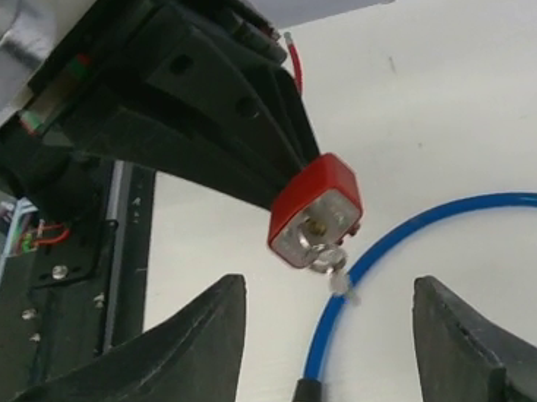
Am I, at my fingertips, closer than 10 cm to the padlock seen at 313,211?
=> Yep
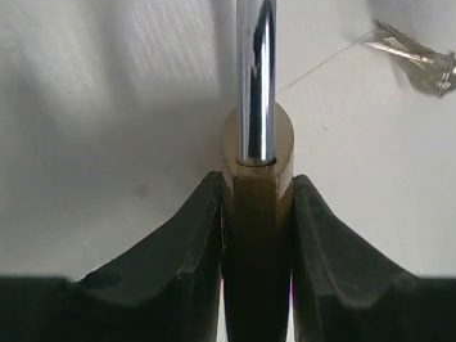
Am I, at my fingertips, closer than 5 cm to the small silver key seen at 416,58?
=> Nope
